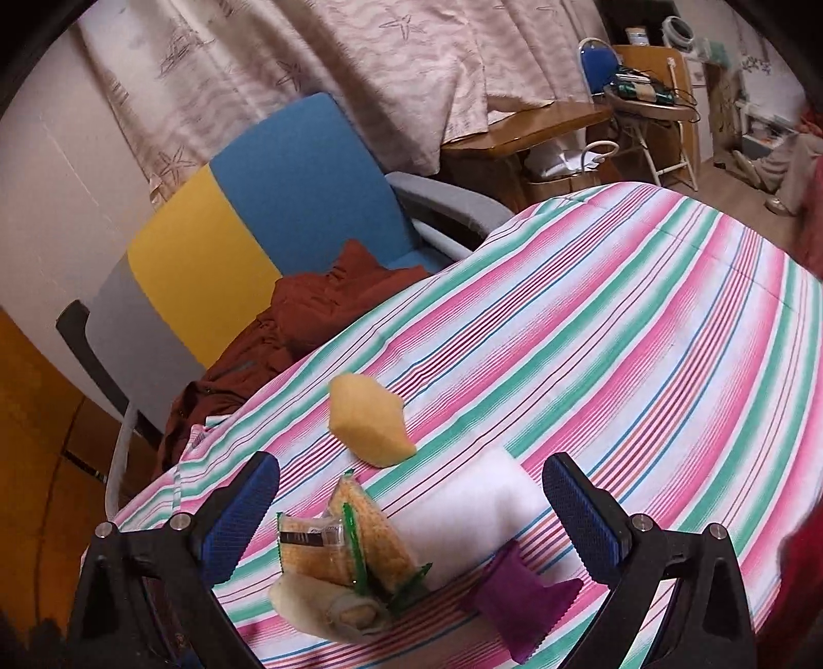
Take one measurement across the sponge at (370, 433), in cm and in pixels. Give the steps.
Actual size ≈ 7.8 cm
Edges: (353, 373), (381, 468)
Size in the image = √((381 - 353)² + (468 - 373)²) = 99 px
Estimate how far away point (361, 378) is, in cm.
23.8
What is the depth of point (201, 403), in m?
0.579
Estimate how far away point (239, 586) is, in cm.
21.9
